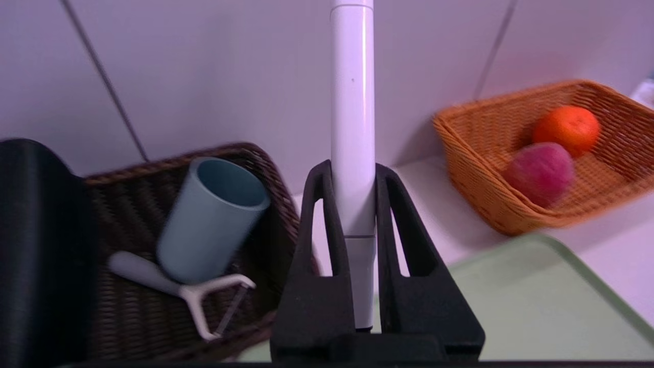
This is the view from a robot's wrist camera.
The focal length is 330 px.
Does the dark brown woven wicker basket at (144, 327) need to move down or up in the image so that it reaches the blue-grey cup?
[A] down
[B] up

B

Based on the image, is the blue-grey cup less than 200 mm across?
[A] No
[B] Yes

B

